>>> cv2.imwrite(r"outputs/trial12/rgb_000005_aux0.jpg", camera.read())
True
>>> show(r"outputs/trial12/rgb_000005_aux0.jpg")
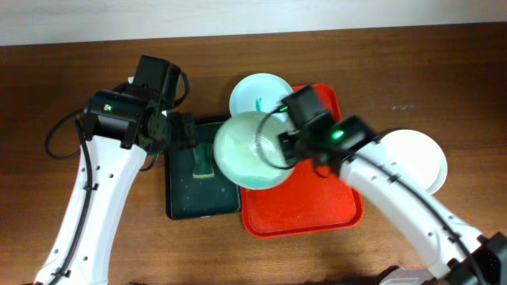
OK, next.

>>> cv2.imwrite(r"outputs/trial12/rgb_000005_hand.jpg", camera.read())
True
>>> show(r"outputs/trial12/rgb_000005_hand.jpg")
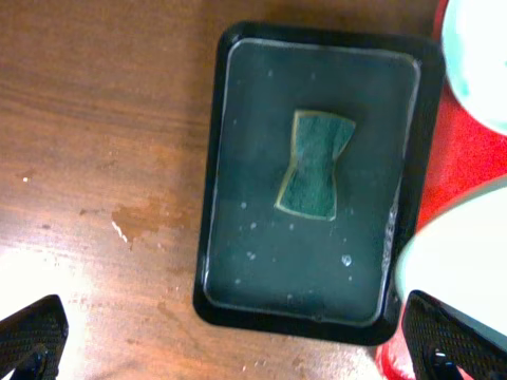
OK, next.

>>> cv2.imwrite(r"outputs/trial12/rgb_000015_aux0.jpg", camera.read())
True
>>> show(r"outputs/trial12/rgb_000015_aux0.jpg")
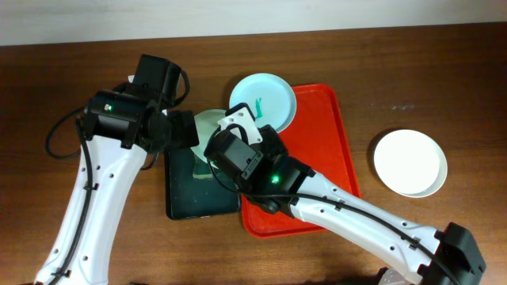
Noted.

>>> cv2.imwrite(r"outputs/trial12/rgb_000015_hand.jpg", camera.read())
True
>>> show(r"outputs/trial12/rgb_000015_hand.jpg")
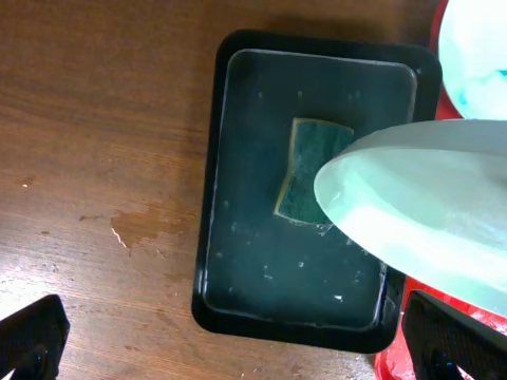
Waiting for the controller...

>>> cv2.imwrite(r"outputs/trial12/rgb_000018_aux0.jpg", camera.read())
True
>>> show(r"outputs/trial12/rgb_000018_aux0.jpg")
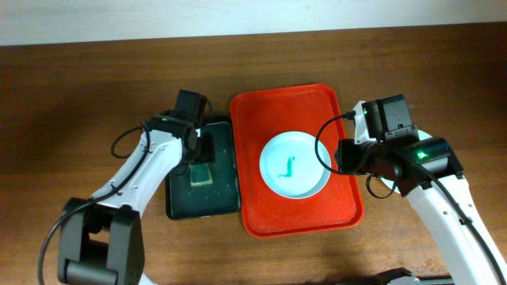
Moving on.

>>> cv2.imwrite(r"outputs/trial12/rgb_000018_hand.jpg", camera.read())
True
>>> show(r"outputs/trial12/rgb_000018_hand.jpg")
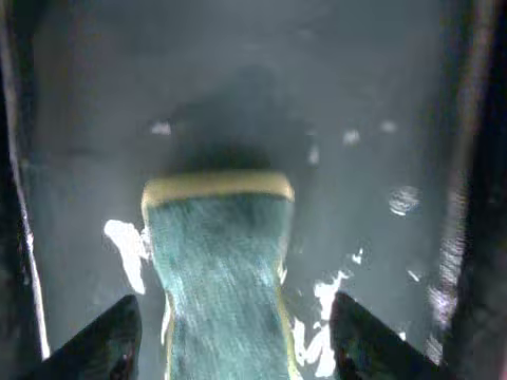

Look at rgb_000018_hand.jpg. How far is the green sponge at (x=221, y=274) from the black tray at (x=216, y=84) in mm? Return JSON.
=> {"value_mm": 70}
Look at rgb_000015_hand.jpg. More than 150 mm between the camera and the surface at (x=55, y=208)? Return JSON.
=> {"value": true}
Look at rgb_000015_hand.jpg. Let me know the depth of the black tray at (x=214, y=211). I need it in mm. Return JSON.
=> {"value_mm": 338}
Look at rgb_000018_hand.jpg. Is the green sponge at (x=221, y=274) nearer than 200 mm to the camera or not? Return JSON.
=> {"value": true}
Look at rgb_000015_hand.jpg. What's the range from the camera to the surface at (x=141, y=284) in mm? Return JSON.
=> {"value_mm": 355}
